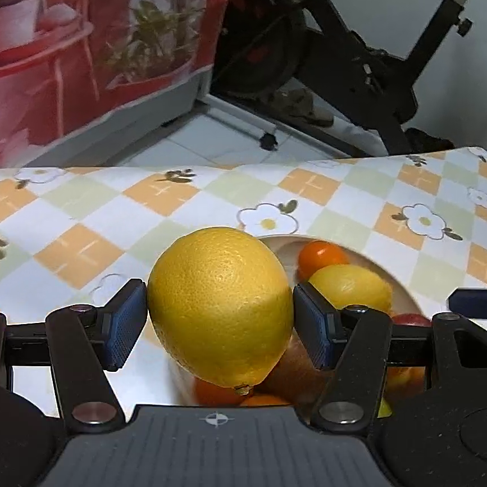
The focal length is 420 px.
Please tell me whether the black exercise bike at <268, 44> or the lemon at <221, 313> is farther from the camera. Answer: black exercise bike
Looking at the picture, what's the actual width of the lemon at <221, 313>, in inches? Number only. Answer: 2.2
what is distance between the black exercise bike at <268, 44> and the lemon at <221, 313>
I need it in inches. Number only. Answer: 50.1
